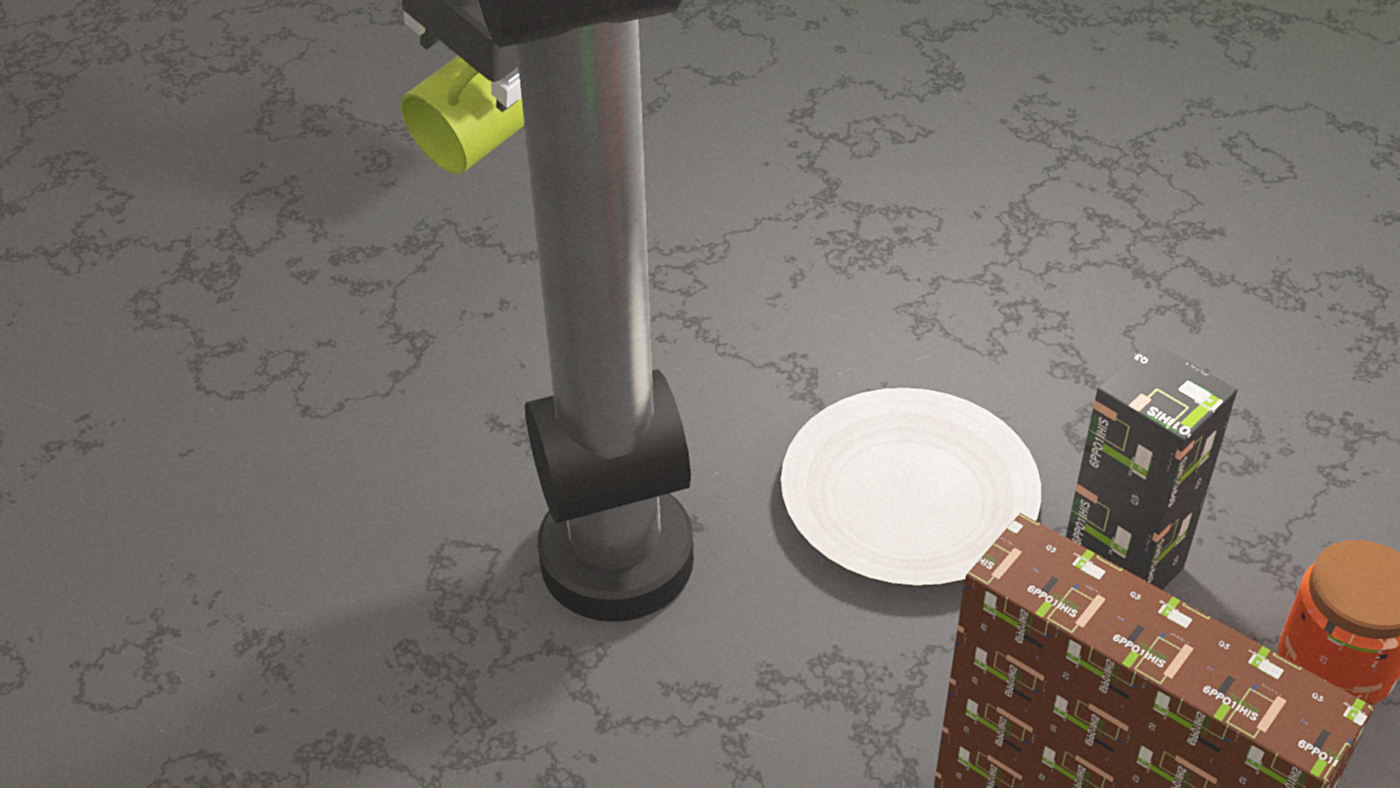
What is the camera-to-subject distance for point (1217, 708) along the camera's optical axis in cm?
86.3

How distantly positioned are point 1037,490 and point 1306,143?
0.550 metres

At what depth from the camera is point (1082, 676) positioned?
35.87 inches

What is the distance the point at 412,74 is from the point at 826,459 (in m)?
0.666

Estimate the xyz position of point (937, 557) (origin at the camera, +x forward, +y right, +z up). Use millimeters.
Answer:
(1268, 178, -123)

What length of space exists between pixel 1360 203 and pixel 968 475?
0.511 meters

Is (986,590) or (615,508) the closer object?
(986,590)

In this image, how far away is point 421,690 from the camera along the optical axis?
1.204 metres

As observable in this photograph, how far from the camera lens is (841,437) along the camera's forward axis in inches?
53.05

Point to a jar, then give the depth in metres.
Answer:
(1348, 619), 1.115 metres

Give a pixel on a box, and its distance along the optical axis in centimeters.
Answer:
(1149, 463), 113.2 centimeters

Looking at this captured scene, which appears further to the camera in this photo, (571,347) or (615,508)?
(615,508)

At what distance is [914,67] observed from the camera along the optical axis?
5.608 ft

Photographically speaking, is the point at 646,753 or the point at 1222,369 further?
the point at 1222,369

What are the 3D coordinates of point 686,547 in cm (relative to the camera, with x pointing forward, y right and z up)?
(124.6, -1.0, -11.3)

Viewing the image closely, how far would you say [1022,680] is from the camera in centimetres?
95.0

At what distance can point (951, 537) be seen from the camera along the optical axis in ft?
4.215

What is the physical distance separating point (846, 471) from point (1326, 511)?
36.9cm

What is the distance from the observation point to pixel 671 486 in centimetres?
117.1
